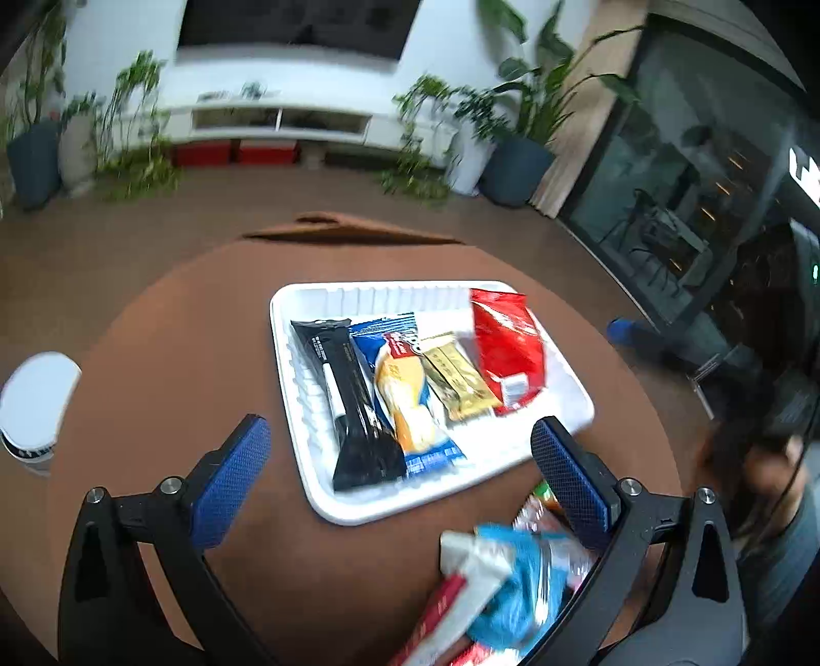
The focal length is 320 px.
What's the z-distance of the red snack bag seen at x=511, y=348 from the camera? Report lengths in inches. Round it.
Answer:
It's 10 in away.
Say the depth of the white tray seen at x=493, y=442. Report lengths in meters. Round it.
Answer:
0.23 m, roughly.
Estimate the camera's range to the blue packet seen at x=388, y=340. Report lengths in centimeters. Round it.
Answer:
Maybe 23 cm.
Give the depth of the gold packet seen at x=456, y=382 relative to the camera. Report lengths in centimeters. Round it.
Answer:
24 cm from the camera.
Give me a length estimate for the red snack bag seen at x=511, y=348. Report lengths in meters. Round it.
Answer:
0.10 m end to end.
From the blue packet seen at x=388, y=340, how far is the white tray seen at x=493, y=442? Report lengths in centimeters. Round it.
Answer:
About 12 cm, straight-line.
